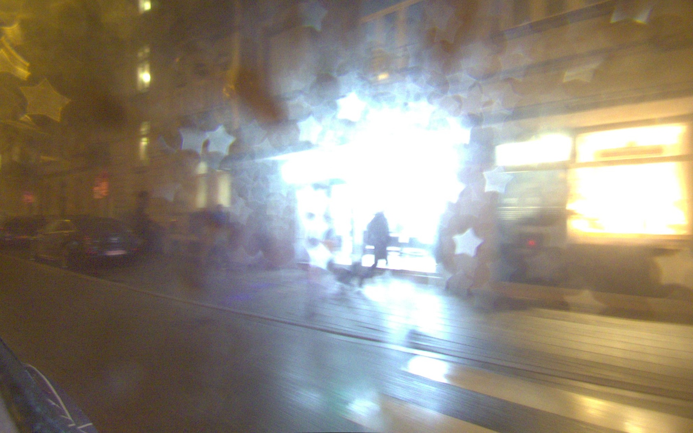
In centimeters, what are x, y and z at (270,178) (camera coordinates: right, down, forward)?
(-213, -108, 1089)

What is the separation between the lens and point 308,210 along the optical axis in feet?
35.0

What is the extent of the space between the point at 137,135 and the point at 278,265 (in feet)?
37.5

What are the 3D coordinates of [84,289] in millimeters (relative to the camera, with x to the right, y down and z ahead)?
(-5458, 1531, 7661)

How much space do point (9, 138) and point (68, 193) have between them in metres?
13.8

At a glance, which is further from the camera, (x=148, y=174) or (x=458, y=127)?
(x=148, y=174)

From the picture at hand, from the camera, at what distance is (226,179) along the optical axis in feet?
43.0

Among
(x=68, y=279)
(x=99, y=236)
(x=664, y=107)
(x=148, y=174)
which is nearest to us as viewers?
(x=664, y=107)

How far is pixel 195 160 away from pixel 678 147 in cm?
1362

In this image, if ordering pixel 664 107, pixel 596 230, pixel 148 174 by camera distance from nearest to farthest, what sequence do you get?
pixel 664 107 → pixel 596 230 → pixel 148 174

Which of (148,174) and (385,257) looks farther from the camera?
(148,174)

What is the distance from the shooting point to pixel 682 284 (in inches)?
212

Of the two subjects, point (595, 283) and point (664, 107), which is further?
point (595, 283)

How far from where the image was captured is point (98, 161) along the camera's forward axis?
18016 millimetres

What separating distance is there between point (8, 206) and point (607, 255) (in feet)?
131

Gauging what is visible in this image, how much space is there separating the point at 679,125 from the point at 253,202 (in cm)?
1024

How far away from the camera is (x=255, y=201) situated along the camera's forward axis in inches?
466

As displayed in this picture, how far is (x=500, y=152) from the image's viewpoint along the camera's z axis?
7.00 metres

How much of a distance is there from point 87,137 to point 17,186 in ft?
37.1

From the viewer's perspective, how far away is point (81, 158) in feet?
68.0

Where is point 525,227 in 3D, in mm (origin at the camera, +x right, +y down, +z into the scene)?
(3438, 227, 6722)

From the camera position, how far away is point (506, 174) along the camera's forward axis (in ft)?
22.8

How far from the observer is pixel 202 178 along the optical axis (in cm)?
1391
